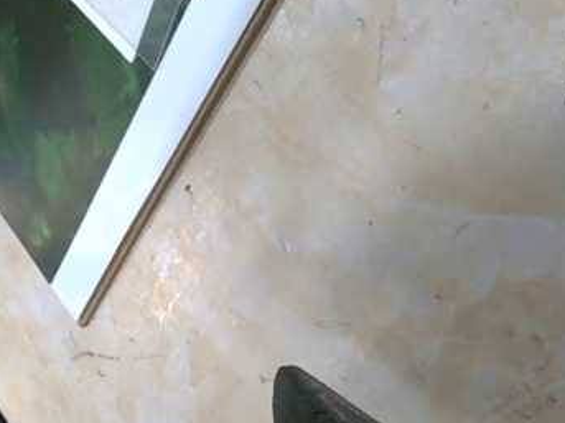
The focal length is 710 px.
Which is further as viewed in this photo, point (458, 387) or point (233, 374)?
point (233, 374)

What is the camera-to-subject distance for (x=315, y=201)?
162 millimetres

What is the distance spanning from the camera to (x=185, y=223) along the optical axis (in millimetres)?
191

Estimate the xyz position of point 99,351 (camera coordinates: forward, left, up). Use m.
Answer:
(0.237, 0.063, -0.048)

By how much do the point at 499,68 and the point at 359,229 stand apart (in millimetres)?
43

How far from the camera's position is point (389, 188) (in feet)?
0.493

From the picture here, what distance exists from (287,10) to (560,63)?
0.054 m

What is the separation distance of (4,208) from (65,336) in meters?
0.052

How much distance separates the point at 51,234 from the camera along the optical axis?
232 millimetres

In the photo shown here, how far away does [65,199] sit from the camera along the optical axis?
0.723ft

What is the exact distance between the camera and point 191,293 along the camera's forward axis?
19.7cm

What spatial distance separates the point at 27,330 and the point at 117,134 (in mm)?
113

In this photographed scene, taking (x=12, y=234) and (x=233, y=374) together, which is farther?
(x=12, y=234)

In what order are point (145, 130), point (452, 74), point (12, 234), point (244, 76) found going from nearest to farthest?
point (452, 74)
point (244, 76)
point (145, 130)
point (12, 234)

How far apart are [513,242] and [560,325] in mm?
17

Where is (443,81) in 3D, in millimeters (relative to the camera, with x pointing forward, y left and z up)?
(138, -28, 23)

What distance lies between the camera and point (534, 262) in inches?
5.35

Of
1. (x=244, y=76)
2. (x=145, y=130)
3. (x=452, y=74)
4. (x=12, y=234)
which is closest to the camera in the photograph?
(x=452, y=74)

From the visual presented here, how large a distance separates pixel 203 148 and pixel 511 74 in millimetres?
75

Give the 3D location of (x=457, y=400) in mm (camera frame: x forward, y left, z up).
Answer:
(154, -35, -39)

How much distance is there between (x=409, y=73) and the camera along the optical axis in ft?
0.463

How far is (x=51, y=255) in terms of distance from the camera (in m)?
0.236

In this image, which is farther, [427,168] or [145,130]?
[145,130]
